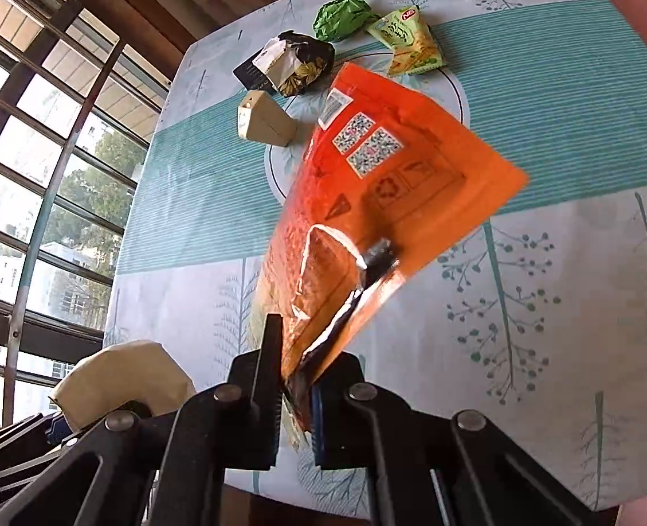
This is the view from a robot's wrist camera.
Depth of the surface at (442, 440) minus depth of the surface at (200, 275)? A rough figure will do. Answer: approximately -10 inches
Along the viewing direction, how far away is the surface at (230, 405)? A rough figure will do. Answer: approximately 3 inches
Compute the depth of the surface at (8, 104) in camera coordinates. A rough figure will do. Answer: approximately 16 inches
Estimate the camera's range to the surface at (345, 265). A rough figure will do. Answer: approximately 4 inches
